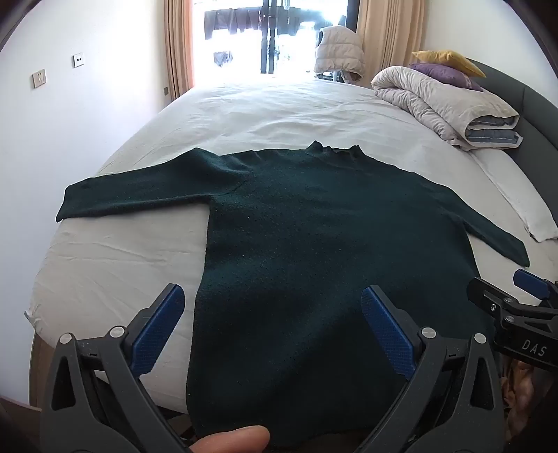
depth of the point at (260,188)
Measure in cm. 35.5cm
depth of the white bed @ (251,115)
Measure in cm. 63.2cm
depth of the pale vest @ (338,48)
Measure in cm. 153.7cm
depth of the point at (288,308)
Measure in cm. 22.4cm
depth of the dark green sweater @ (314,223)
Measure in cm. 31.3cm
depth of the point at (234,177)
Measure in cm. 36.5cm
